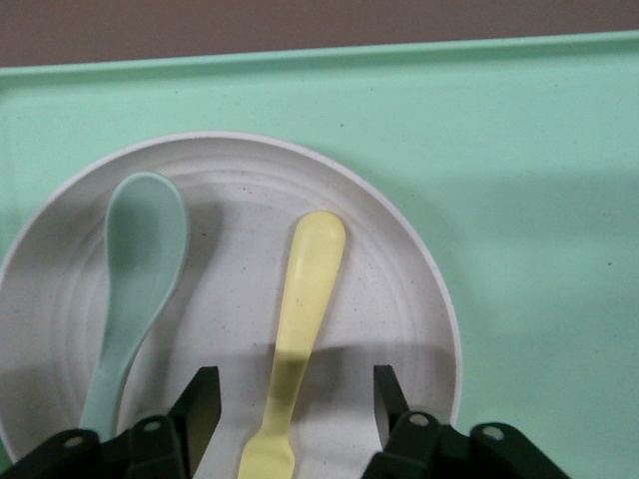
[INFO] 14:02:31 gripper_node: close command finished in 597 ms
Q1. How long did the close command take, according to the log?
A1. 597 ms

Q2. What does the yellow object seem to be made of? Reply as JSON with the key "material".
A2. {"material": "plastic"}

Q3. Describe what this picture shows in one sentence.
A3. A pale plate holding a green spoon and a yellow utensil sits on a light green tray, with black gripper fingers at the bottom edge.

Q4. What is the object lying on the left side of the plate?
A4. A green spoon

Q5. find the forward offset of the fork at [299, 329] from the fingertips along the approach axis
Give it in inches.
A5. 0.4 inches

